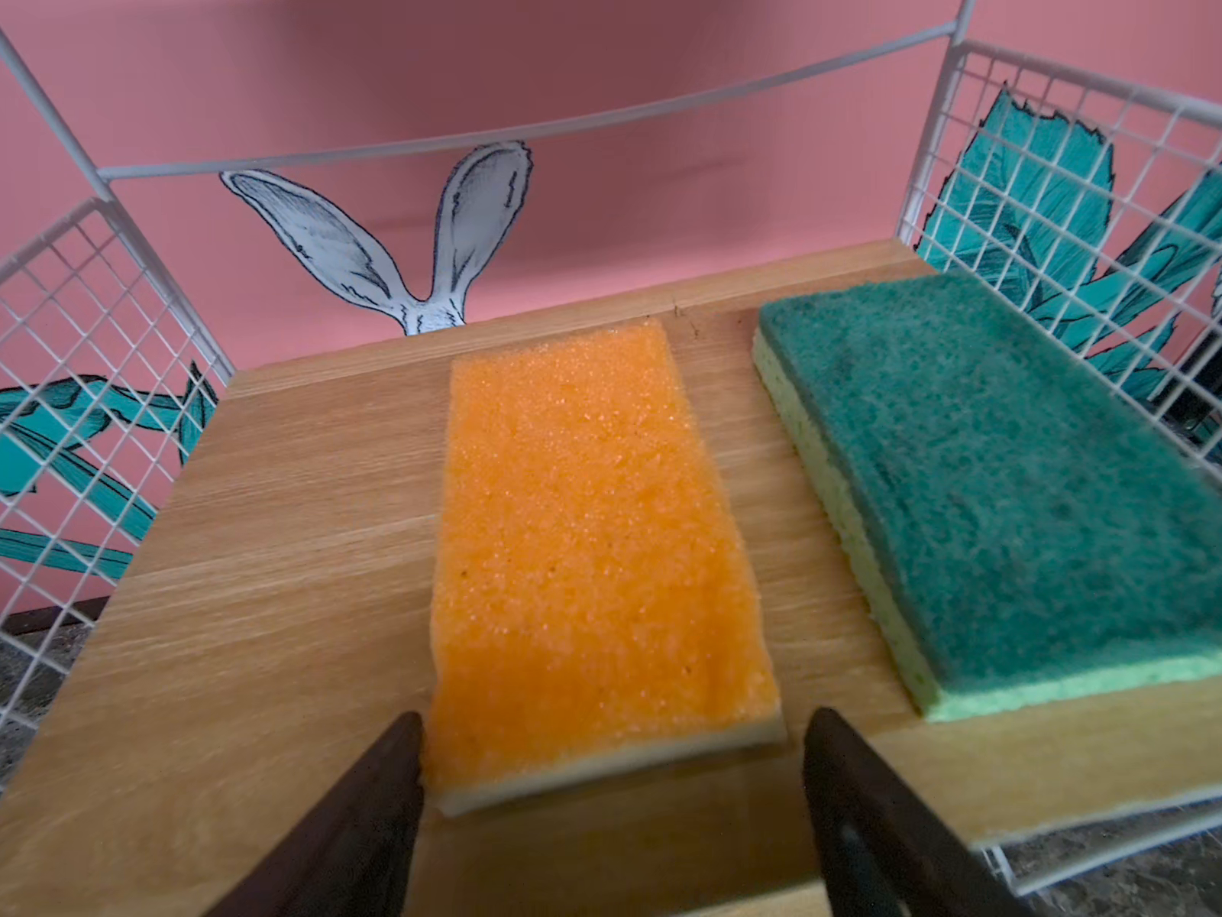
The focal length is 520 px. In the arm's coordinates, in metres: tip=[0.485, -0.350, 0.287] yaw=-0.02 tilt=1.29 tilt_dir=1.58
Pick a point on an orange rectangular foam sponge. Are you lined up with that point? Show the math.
Orange rectangular foam sponge: pixel (591, 539)
Spot straight below the gripper: (606, 740)
Error right in the image: about -0.003 m
Error up in the image: about 0.037 m
Image right, in the arm's axes = (cos(yaw), sin(yaw)) = (cos(-0.02), sin(-0.02)) = (1.000, -0.020)
Image up, in the arm's axes = (-sin(yaw), cos(yaw)) = (0.020, 1.000)
Move = error right * image right + error up * image up = -0.003 * (1.000, -0.020) + 0.037 * (0.020, 1.000) = (-0.002, 0.037) m
Target = tip + move = (0.485, -0.350) + (-0.002, 0.037) = (0.483, -0.313) m
Distance to move = sqrt((-0.002)^2 + 0.037^2) = 0.037 m
Lined up (within 0.02 m)? 0.037 >= 0.02, so no
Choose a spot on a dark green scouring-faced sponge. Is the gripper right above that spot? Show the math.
Dark green scouring-faced sponge: pixel (1020, 492)
Spot straight below the gripper: (606, 740)
Error right in the image: about 0.089 m
Error up in the image: about 0.039 m
Image right, in the arm's axes = (cos(yaw), sin(yaw)) = (cos(-0.02), sin(-0.02)) = (1.000, -0.020)
Image up, in the arm's axes = (-sin(yaw), cos(yaw)) = (0.020, 1.000)
Move = error right * image right + error up * image up = 0.089 * (1.000, -0.020) + 0.039 * (0.020, 1.000) = (0.090, 0.037) m
Target = tip + move = (0.485, -0.350) + (0.090, 0.037) = (0.575, -0.313) m
Distance to move = sqrt(0.090^2 + 0.037^2) = 0.097 m
Lined up (within 0.02 m)? 0.097 >= 0.02, so no
